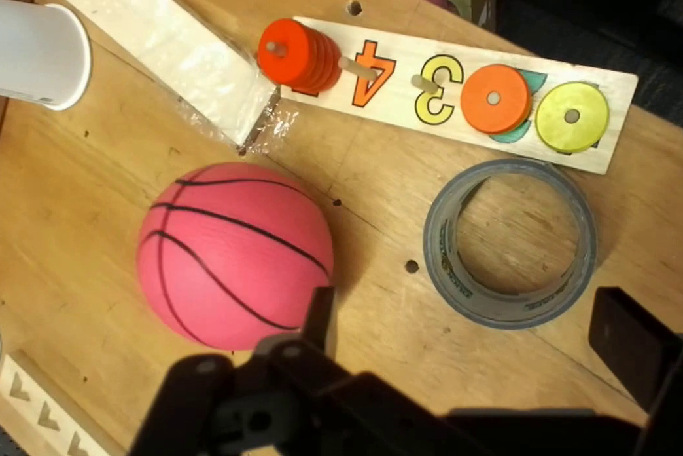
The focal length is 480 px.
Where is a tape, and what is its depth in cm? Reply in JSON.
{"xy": [445, 250], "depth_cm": 28.9}
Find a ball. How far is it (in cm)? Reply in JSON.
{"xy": [236, 257], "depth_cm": 25.9}
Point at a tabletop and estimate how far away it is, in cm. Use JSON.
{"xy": [80, 196], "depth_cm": 44.7}
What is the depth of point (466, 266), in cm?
31.4
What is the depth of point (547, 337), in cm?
30.1
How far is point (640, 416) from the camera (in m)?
0.29
